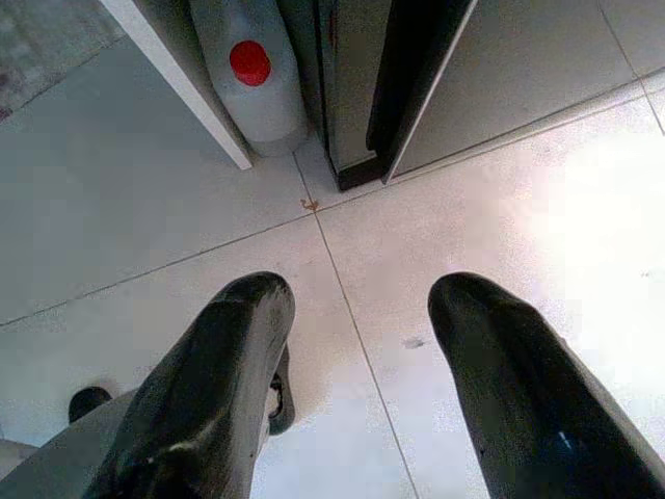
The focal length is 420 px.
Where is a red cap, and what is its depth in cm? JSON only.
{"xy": [250, 62], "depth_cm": 46.0}
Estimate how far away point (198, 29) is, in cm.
49.0
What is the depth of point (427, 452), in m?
0.641
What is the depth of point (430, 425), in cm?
64.3
